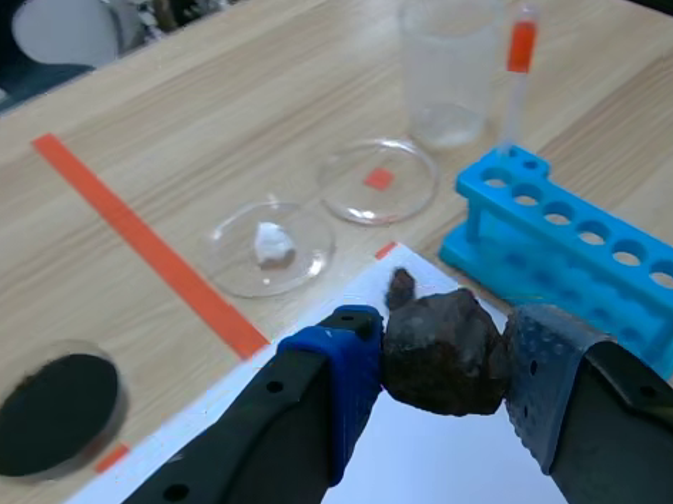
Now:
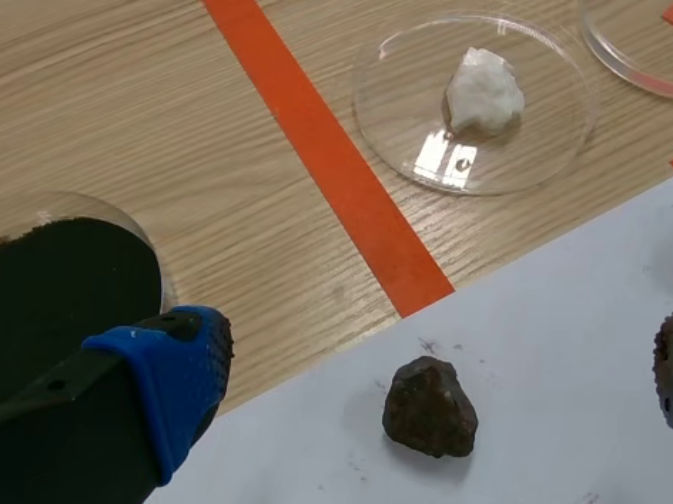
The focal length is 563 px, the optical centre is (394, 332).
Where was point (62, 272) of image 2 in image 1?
[63, 383]
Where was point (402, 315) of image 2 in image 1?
[244, 359]
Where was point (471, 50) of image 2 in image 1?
[260, 224]
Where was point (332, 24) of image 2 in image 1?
[188, 225]
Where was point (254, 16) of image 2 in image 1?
[143, 230]
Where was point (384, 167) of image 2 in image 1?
[226, 293]
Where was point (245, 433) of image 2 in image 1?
[175, 432]
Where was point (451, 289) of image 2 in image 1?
[268, 342]
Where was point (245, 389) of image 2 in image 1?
[171, 413]
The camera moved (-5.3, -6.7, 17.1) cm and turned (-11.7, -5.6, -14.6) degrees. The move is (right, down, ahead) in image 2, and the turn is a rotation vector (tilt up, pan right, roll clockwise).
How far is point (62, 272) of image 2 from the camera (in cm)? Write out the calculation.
In image 1: (63, 383)
Lens distortion: small
Without the rotation = (63, 383) rotated by (11.7, 5.6, 14.6) degrees = (140, 193)
Parallax in y = 193 - 272 = -79 px
Pixels from centre = 193 - 332 = -139 px
Depth = (focal length * move down - pixels from centre * move ahead) / parallax = (563 * (-6.7) - (-139) * 17.1) / (-79) = (-3772.1 - (-2376.9)) / (-79) = -1395.2 / (-79) = 17.7 cm
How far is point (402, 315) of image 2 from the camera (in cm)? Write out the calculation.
In image 1: (244, 359)
Lens distortion: small
Without the rotation = (244, 359) rotated by (11.7, 5.6, 14.6) degrees = (312, 213)
Parallax in y = 213 - 315 = -102 px
Pixels from centre = 213 - 332 = -119 px
Depth = (focal length * move down - pixels from centre * move ahead) / parallax = (563 * (-6.7) - (-119) * 17.1) / (-102) = (-3772.1 - (-2034.9)) / (-102) = -1737.2 / (-102) = 17.0 cm
